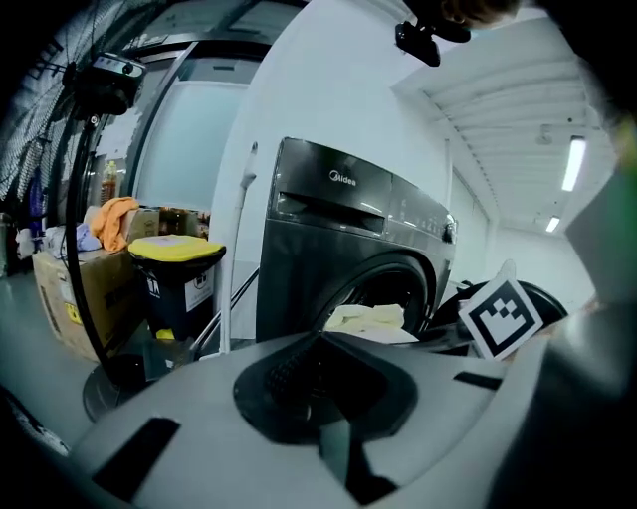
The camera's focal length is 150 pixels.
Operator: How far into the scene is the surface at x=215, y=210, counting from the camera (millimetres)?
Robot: 759 millimetres
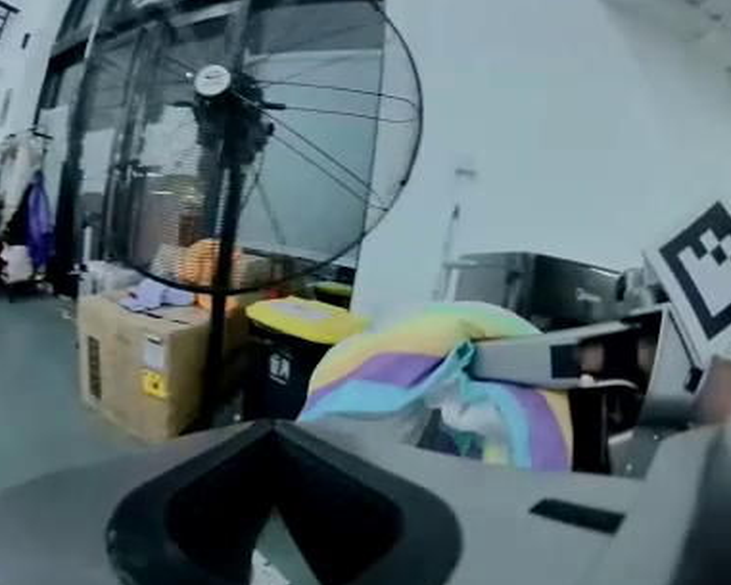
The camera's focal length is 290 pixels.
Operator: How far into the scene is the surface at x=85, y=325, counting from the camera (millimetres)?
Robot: 713 millimetres
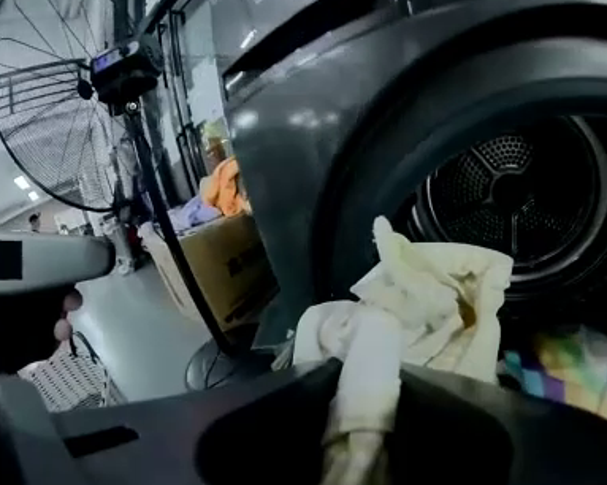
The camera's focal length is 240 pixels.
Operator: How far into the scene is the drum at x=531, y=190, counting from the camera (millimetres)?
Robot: 396 millimetres
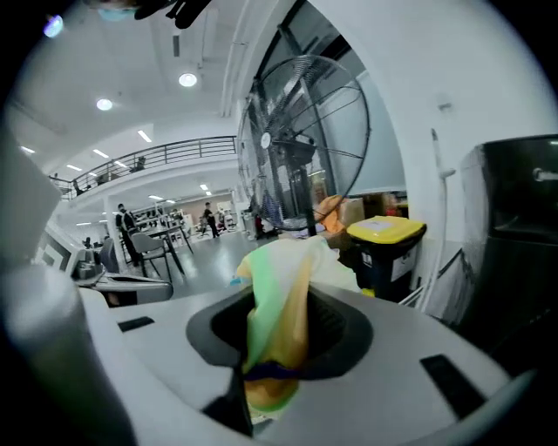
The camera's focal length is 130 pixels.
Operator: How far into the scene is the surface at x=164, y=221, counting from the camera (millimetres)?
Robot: 3887 millimetres
